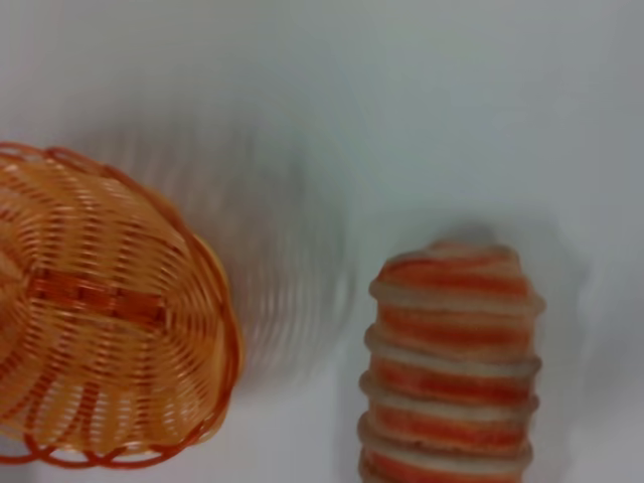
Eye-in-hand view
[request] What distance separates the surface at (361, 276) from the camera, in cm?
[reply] 25.8cm
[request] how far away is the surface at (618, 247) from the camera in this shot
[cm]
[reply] 22.4cm
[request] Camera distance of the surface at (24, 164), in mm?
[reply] 274mm
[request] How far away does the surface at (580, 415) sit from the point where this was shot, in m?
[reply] 0.231m
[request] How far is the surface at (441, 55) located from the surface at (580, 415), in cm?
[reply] 14.8cm
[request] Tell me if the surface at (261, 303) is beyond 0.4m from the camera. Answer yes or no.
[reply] No
